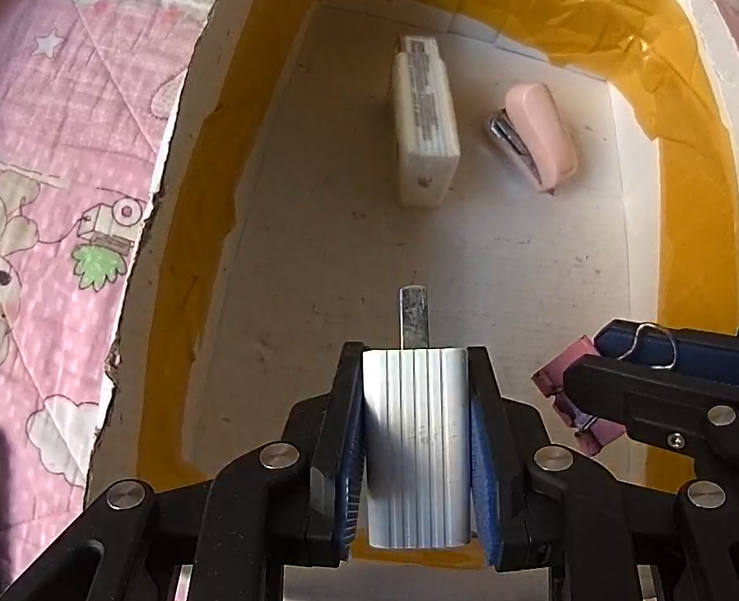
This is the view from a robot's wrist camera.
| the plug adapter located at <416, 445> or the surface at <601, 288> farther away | the surface at <601, 288> |
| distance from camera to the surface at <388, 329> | 24.1 centimetres |
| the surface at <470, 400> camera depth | 10.2 centimetres |
